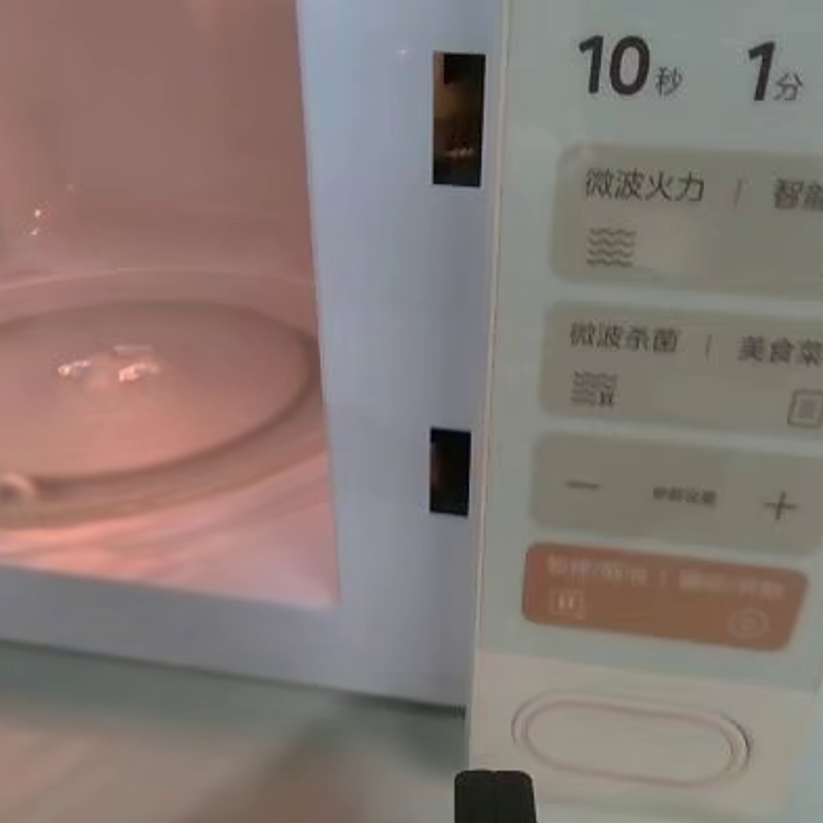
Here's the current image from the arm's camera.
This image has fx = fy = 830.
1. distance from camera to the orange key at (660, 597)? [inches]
7.1 in
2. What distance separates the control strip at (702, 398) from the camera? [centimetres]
15.3 cm
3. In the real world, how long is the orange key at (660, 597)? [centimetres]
5.9 cm
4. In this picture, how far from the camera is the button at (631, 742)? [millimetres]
205 mm
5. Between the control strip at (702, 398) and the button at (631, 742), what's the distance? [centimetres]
9.5 cm
